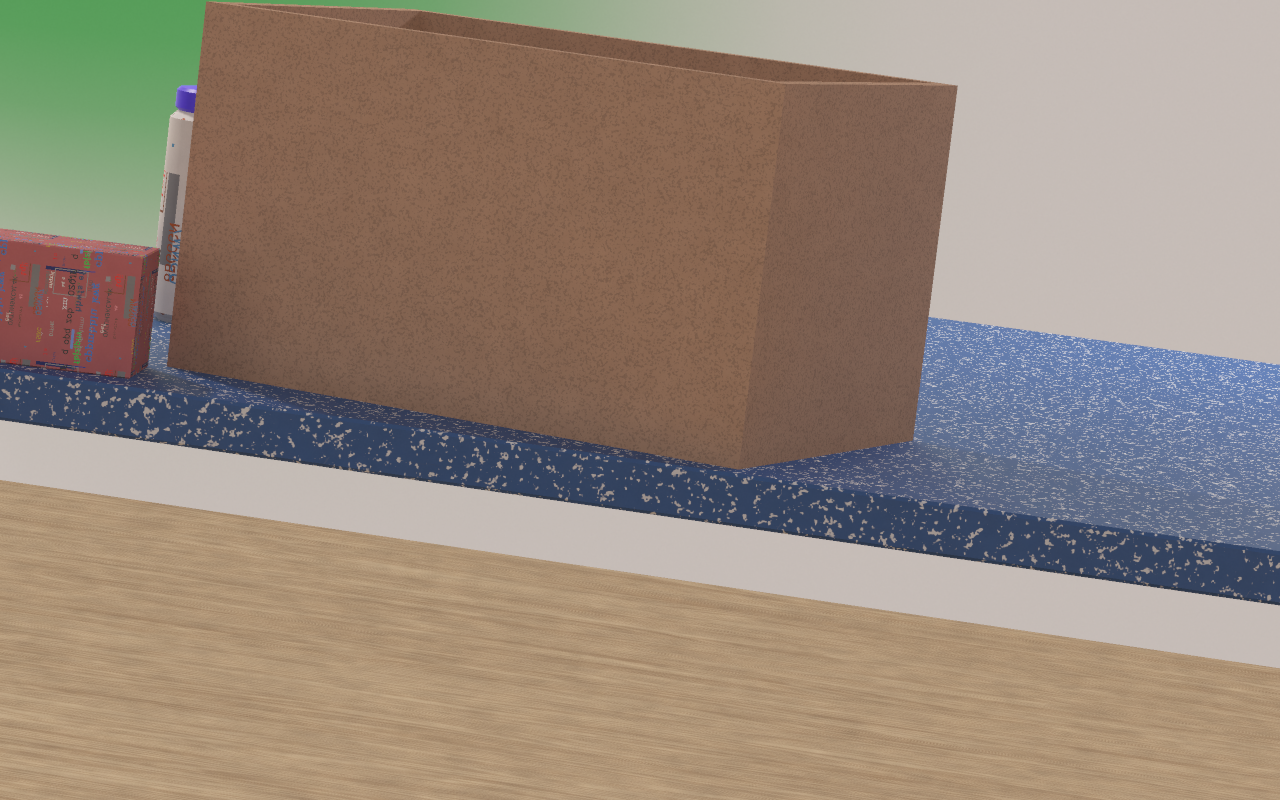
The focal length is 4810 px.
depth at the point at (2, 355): 2.8m.
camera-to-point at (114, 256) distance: 2.8m.
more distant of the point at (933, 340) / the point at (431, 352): The point at (933, 340).
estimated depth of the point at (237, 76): 2.9m.
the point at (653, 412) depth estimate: 2.7m.
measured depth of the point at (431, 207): 2.8m.
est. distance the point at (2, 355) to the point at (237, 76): 0.2m.
